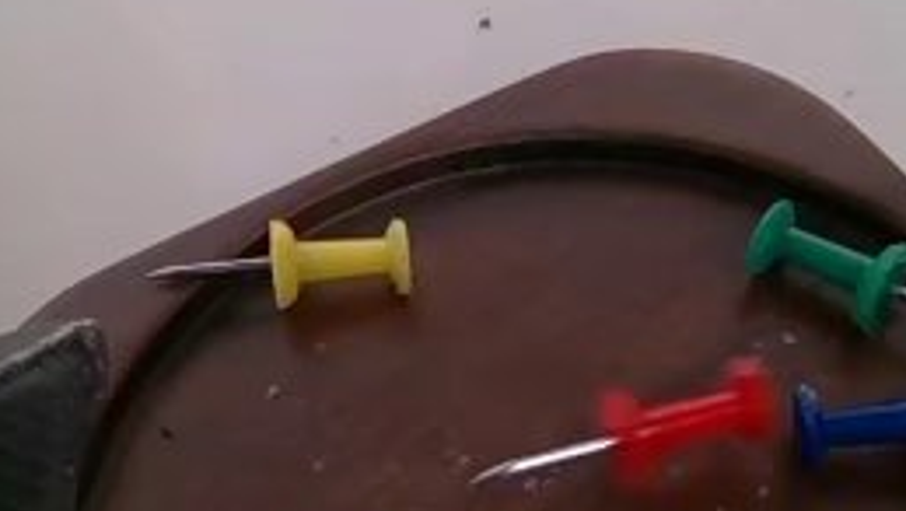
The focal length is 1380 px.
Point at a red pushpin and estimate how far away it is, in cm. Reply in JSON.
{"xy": [645, 435], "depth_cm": 12.5}
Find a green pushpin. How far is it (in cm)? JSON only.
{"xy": [778, 243], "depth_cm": 13.6}
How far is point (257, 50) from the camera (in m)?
0.168
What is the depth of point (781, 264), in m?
0.137
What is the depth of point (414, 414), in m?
0.130
